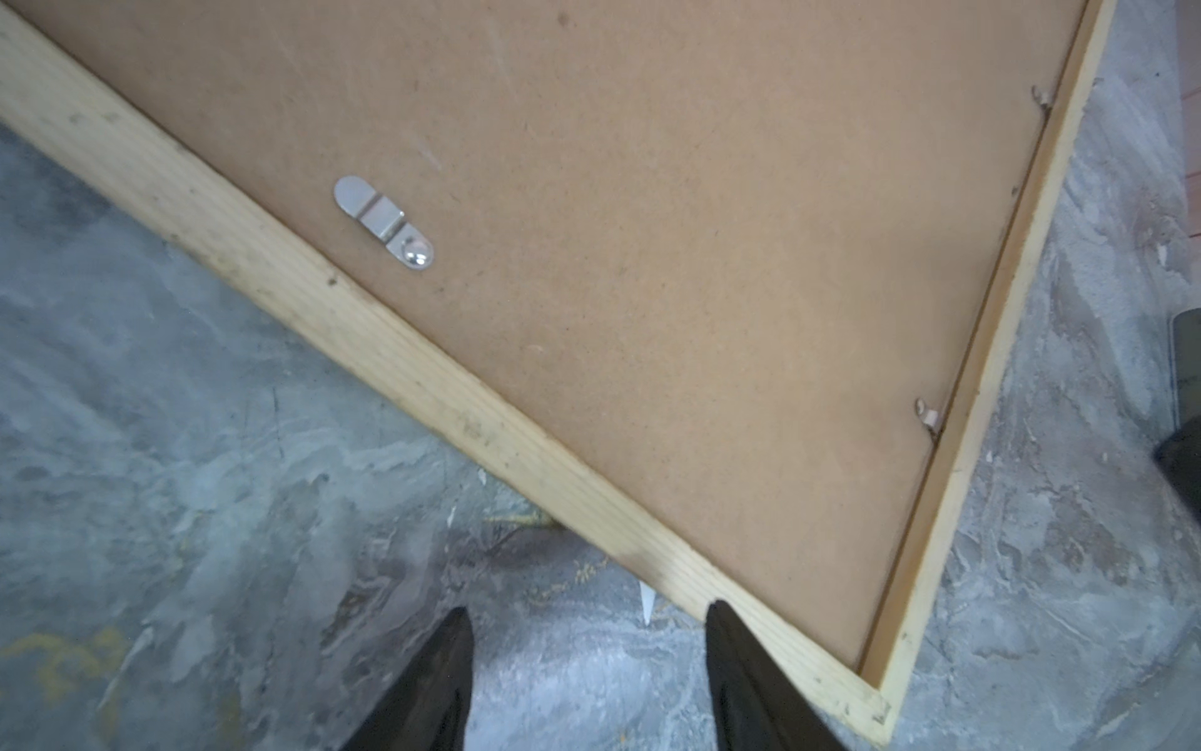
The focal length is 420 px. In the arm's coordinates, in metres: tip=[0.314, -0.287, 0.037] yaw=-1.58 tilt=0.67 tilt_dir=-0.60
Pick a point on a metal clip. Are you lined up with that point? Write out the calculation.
Metal clip: at (373, 209)
Going straight down, the gripper lands at: (547, 590)
Gap right in the image ≈ -0.046 m
Gap up in the image ≈ 0.088 m
Image right, in the arm's axes = (cos(yaw), sin(yaw)) = (cos(-1.58), sin(-1.58)) = (-0.009, -1.000)
Image up, in the arm's axes = (-sin(yaw), cos(yaw)) = (1.000, -0.009)
Move = gap right × image right + gap up × image up = -0.046 × (-0.009, -1.000) + 0.088 × (1.000, -0.009) = (0.088, 0.045) m
Target = tip + move = (0.314, -0.287) + (0.088, 0.045) = (0.402, -0.242) m
Length of the move = √(0.088² + 0.045²) = 0.099 m
Lined up (within 0.02 m)? 0.099 ≥ 0.02, so no
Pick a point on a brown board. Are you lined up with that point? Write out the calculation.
Brown board: at (707, 196)
Going straight down, the gripper lands at: (547, 590)
Gap right in the image ≈ 0.049 m
Gap up in the image ≈ 0.110 m
Image right, in the arm's axes = (cos(yaw), sin(yaw)) = (cos(-1.58), sin(-1.58)) = (-0.009, -1.000)
Image up, in the arm's axes = (-sin(yaw), cos(yaw)) = (1.000, -0.009)
Move = gap right × image right + gap up × image up = 0.049 × (-0.009, -1.000) + 0.110 × (1.000, -0.009) = (0.110, -0.050) m
Target = tip + move = (0.314, -0.287) + (0.110, -0.050) = (0.424, -0.337) m
Length of the move = √(0.110² + (-0.050)²) = 0.121 m
Lined up (within 0.02 m)? 0.121 ≥ 0.02, so no
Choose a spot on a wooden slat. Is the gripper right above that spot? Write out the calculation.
Wooden slat: at (890, 658)
Going straight down, the gripper lands at: (547, 590)
Gap right in the image ≈ 0.122 m
Gap up in the image ≈ -0.036 m
Image right, in the arm's axes = (cos(yaw), sin(yaw)) = (cos(-1.58), sin(-1.58)) = (-0.009, -1.000)
Image up, in the arm's axes = (-sin(yaw), cos(yaw)) = (1.000, -0.009)
Move = gap right × image right + gap up × image up = 0.122 × (-0.009, -1.000) + (-0.036) × (1.000, -0.009) = (-0.037, -0.122) m
Target = tip + move = (0.314, -0.287) + (-0.037, -0.122) = (0.277, -0.409) m
Length of the move = √((-0.037)² + (-0.122)²) = 0.127 m
Lined up (within 0.02 m)? 0.127 ≥ 0.02, so no
